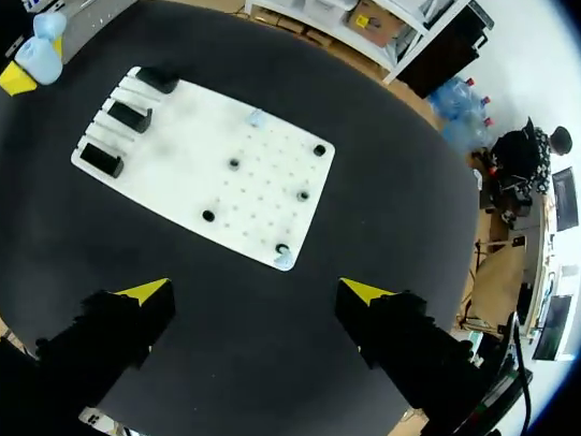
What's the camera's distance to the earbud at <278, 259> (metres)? 0.232 m
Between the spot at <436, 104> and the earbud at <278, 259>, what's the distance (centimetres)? 199.4 cm
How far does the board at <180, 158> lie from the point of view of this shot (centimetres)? 21.4 cm
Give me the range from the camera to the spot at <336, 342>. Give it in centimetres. 24.7 cm
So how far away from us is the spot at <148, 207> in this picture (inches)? 7.9 in
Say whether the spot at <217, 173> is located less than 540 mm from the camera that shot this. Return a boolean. true
